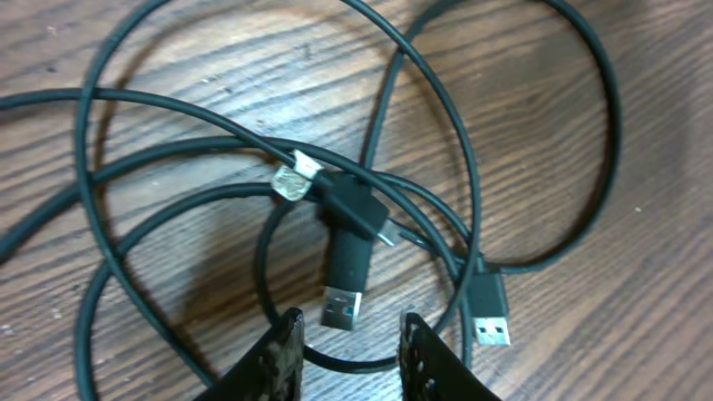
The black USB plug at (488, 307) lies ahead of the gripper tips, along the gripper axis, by 1.3 inches.
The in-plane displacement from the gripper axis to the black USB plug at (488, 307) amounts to 2.0 inches right and 0.9 inches down.
